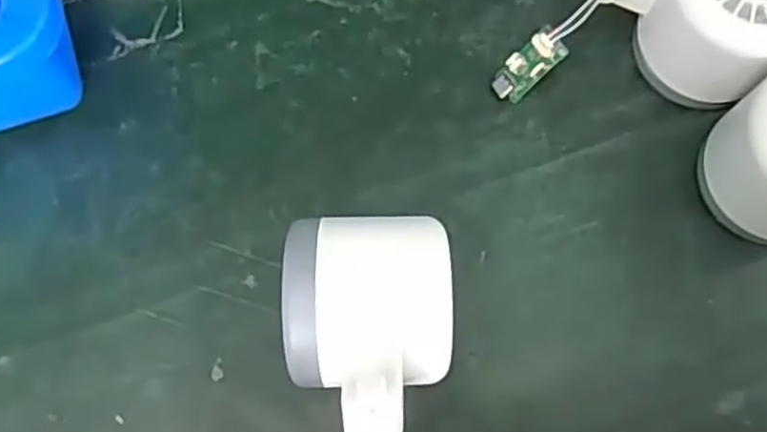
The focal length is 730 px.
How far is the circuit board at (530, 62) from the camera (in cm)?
29.8
